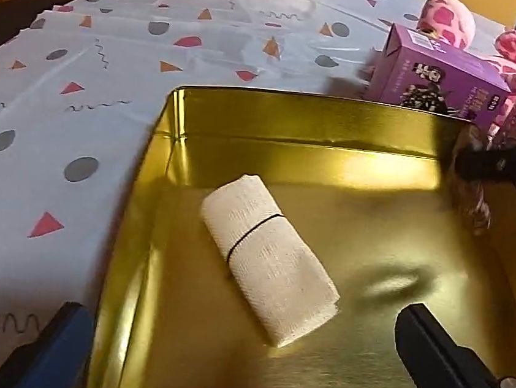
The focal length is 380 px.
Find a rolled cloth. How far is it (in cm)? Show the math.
Pixel: (268, 262)
Edge pixels: (234, 279), (301, 237)
Span in the image = √((301 − 234)² + (279 − 237)²) = 79 px
Real span ≈ 4.5 cm
Distance from the camera = focal length × real span / span in the image = 380 × 4.5 / 79 = 21.6 cm
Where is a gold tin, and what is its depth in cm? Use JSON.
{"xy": [149, 277], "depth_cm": 22.6}
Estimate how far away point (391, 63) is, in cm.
29.3
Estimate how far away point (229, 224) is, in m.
0.22
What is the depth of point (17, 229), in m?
0.24
